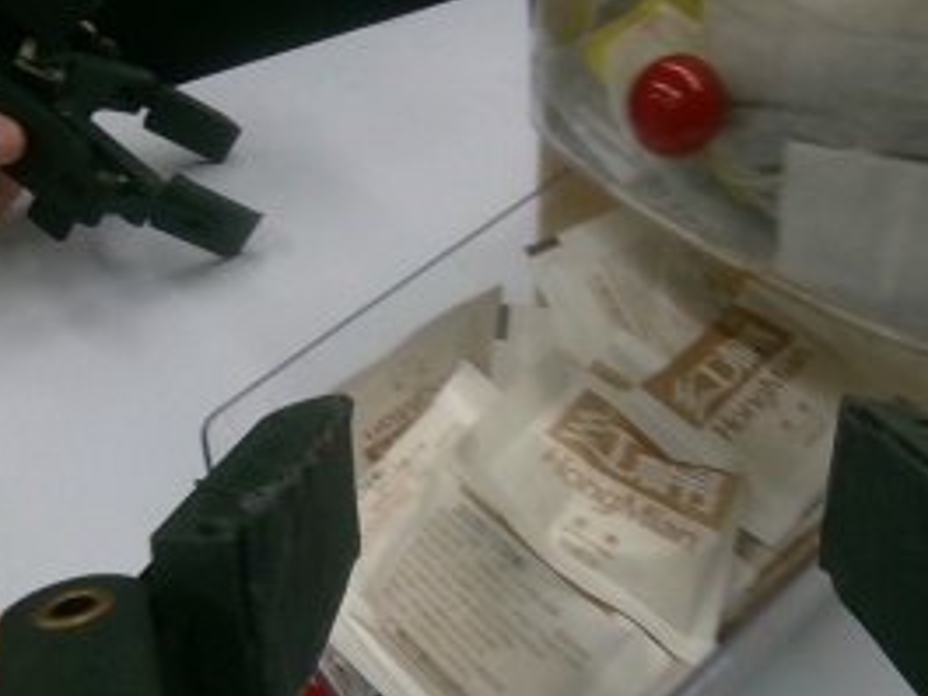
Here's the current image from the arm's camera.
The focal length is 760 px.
Could you tell me how long the packet seen at (618, 501) is in the real world?
[a] 11.9 cm
[b] 22.1 cm
[c] 6.4 cm
[d] 41.3 cm
c
Tell me the distance from the viewpoint to the packet seen at (618, 501).
[a] 7.7 cm
[b] 1.7 cm
[c] 3.7 cm
[d] 16.4 cm
d
